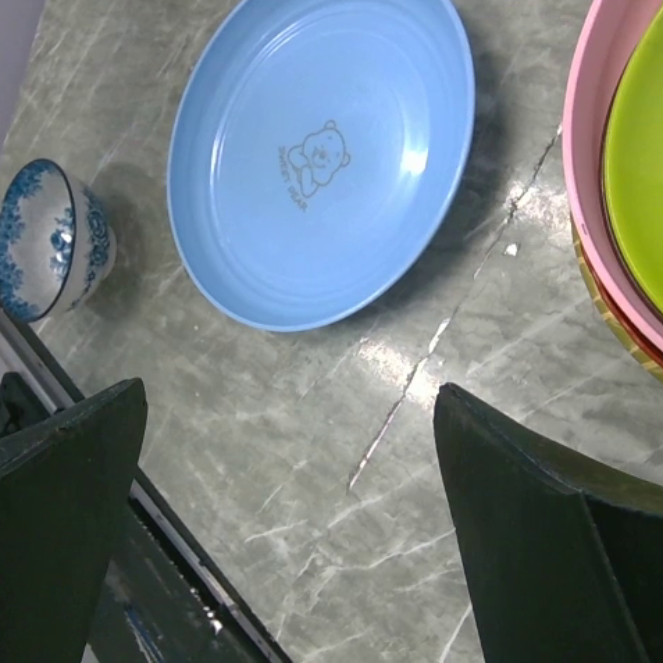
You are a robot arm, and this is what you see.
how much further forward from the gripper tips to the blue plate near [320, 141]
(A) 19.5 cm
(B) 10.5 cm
A
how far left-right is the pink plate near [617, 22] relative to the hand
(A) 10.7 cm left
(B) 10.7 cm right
B
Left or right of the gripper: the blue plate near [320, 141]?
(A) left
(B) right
B
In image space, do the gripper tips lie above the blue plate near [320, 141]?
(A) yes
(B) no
B
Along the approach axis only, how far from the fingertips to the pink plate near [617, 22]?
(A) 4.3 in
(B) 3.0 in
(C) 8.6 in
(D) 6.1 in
A
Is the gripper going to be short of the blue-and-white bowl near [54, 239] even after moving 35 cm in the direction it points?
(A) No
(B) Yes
A
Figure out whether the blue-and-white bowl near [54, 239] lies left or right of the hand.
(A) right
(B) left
B
